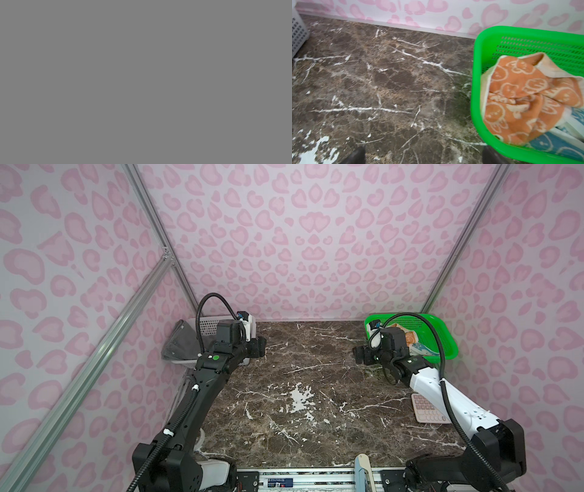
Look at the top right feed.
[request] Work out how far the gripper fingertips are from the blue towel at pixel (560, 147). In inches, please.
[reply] 12 in
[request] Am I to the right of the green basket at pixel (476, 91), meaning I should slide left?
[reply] no
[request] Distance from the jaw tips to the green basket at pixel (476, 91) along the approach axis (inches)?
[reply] 5 in
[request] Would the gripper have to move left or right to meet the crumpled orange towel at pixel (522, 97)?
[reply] right
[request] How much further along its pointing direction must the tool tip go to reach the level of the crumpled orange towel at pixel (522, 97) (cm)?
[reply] 16 cm
